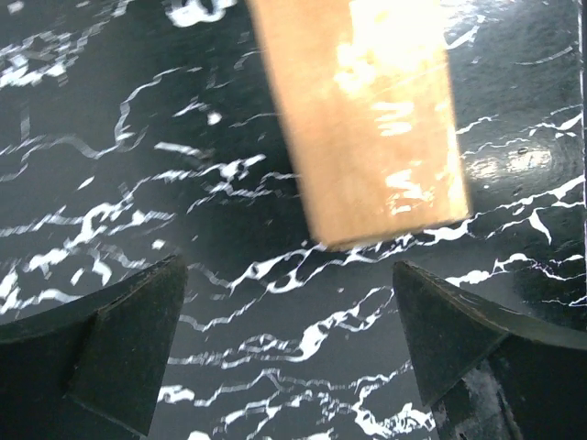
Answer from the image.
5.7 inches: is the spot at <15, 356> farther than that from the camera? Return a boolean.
false
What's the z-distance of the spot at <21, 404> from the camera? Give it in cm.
Somewhere near 6.2 centimeters.
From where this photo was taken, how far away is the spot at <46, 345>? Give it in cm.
I'd say 6.9 centimeters.
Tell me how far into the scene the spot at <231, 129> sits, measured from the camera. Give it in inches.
It's about 8.2 inches away.
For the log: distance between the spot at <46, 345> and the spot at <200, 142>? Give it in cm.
Roughly 16.1 centimeters in a straight line.
